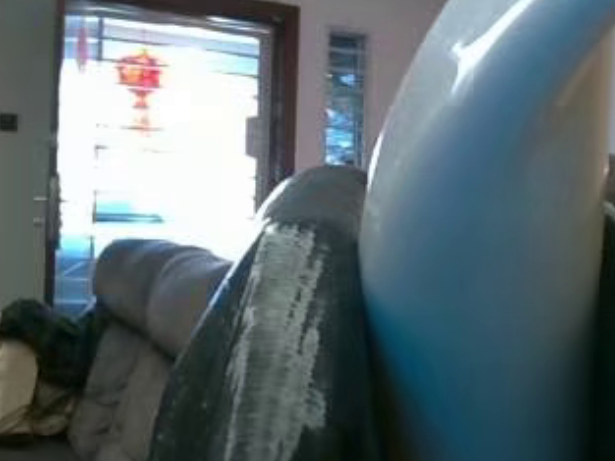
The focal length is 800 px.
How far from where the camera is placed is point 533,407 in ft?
0.22

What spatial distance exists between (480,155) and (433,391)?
0.02 meters

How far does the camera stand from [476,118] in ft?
0.19

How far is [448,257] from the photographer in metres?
0.06

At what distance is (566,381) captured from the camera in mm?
66

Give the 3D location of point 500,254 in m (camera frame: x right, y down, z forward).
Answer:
(0.015, 0.002, 0.061)

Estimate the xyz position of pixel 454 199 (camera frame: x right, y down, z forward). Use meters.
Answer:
(0.011, -0.002, 0.061)

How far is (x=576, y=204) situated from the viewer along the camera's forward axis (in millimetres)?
61

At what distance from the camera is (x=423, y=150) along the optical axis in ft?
0.20

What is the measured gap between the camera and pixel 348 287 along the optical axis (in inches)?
2.71

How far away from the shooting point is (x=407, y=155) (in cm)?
6.2

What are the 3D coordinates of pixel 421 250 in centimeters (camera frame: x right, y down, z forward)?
(0.9, 0.1, 6.3)

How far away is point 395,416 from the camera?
0.07 meters
